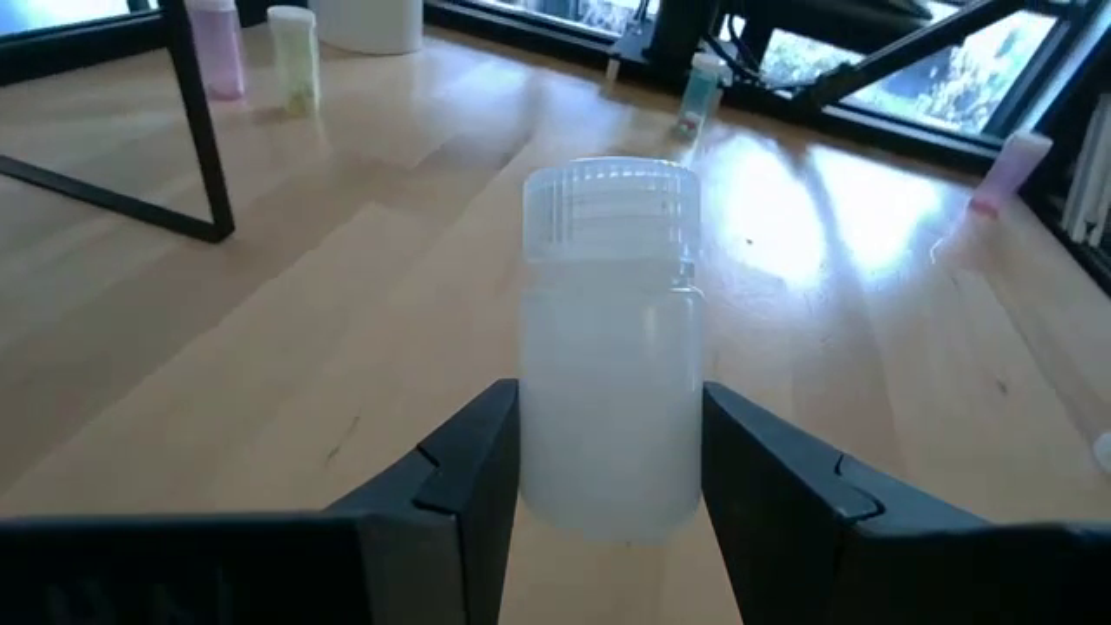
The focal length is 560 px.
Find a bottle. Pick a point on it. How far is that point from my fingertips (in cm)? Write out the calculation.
Where the fingertips would meet: at (613, 416), depth ≈ 11.0 cm
Bottle: at (611, 301), depth ≈ 8.7 cm
Forward = object depth - fingertip depth = 8.7 - 11.0 = -2.3 cm
Right of the fingertips ≈ -0.2 cm
Down from the fingertips ≈ -2.2 cm
Distance = sqrt(forward^2 + right^2 + down^2) = sqrt((-2.3)^2 + (-0.2)^2 + (-2.2)^2) = 3.2 cm
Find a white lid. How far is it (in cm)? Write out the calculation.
Pixel: (611, 207)
Edges: (525, 209), (698, 211)
Size in the image = sqrt((698 - 525)^2 + (211 - 209)^2) = 173 px
Physical size ≈ 2.9 cm
Distance = focal length * physical size / size in the image = 560 * 2.9 / 173 = 9.4 cm
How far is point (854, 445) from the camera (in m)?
0.234
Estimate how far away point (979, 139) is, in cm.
57.2
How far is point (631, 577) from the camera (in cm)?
17.4
